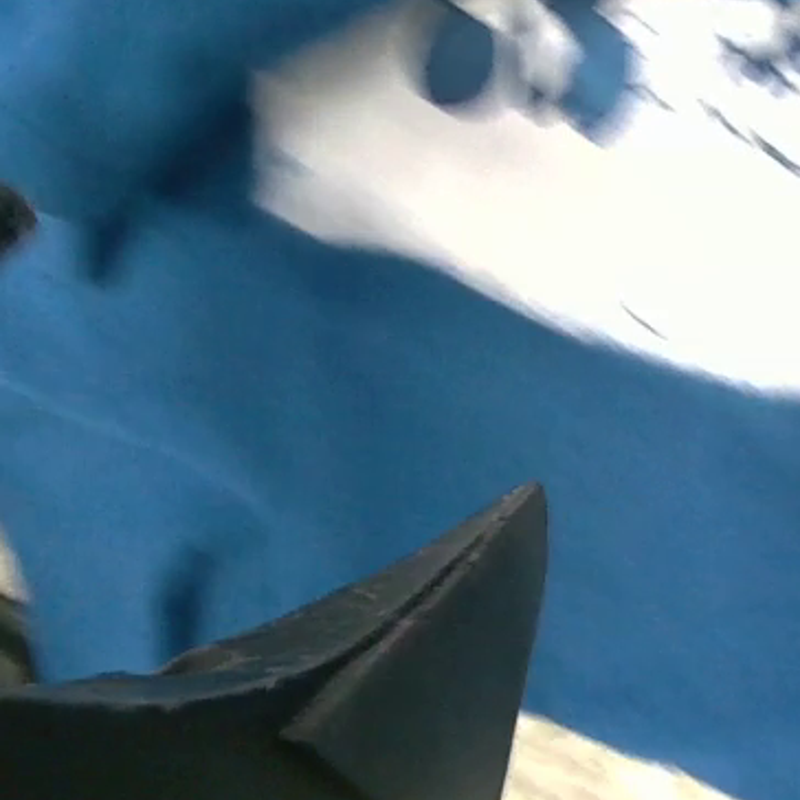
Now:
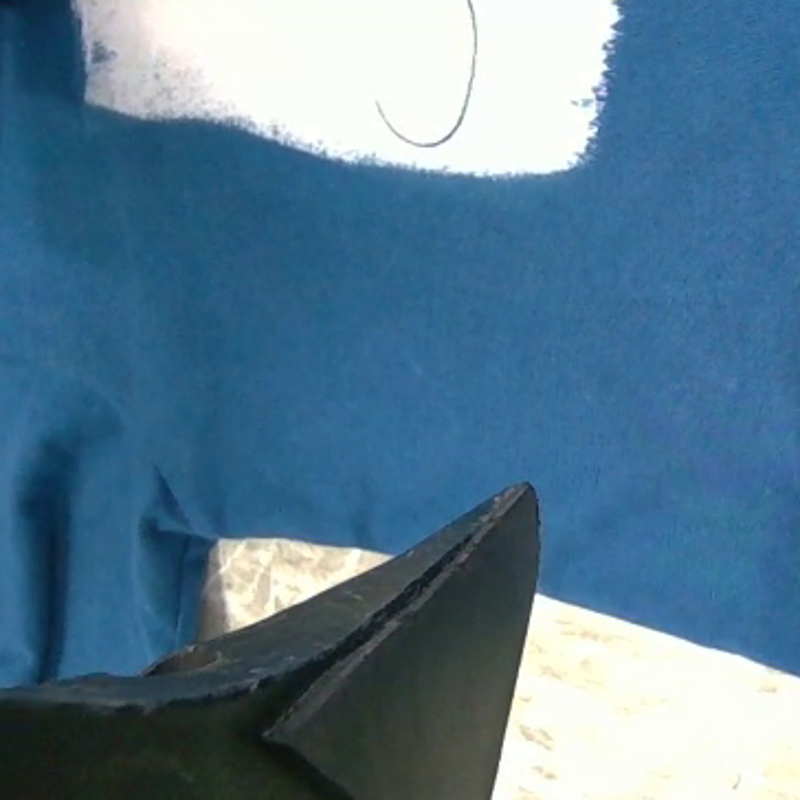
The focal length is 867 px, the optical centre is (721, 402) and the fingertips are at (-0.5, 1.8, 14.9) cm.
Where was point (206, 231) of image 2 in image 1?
[384, 366]
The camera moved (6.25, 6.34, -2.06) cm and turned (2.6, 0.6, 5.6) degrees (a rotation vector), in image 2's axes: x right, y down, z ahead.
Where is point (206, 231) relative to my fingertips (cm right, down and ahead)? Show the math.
Match in image 1: (384, 366)
Lens distortion: small
Without the rotation = (384, 366) rotated by (-2.6, -0.6, -5.6) degrees = (374, 439)
Parallax in y = 439 - 231 = 208 px
Pixels from centre = 439 - 402 = 37 px
Depth = (focal length * move down - pixels from centre * move ahead) / parallax = (867 * 6.34 - 37 * (-2.06)) / 208 = (5496.78 - (-76.22)) / 208 = 5573 / 208 = 26.8 cm
Right of the camera: about -16.1 cm
Down from the camera: about -5.4 cm
Offset = (right, down, depth) - fingertips = (-16.1, -5.4, 26.8) - (-0.5, 1.8, 14.9) = (-15.6, -7.2, 11.9) cm
Would closing now pinch that exact spot? no
